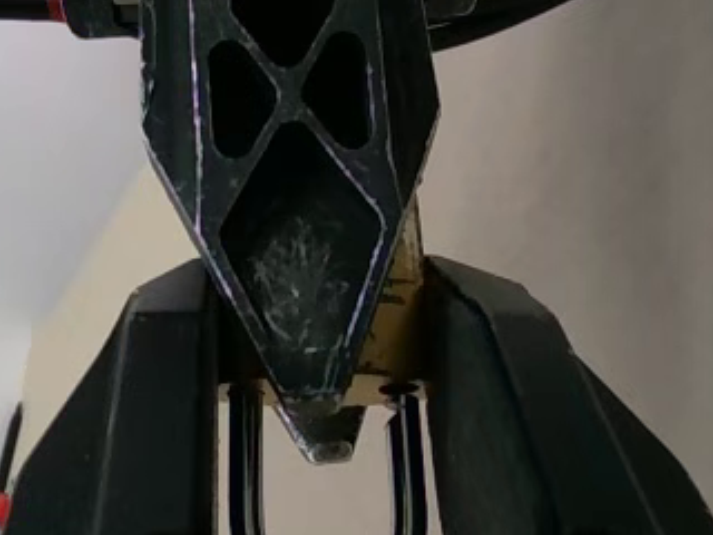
Is it the surface at (56,484) or the surface at (426,290) that's closer to the camera? Answer: the surface at (56,484)
How far apart are the surface at (212,203) and the surface at (426,290) in real space, point to point? Answer: around 0.9 in
What's the distance from my viewpoint to the surface at (179,319)? Answer: around 2.8 in
For this image, determine the depth of the surface at (326,382). Answer: around 3.0 in
Depth of the surface at (212,203) from the viewer? Answer: around 3.0 in
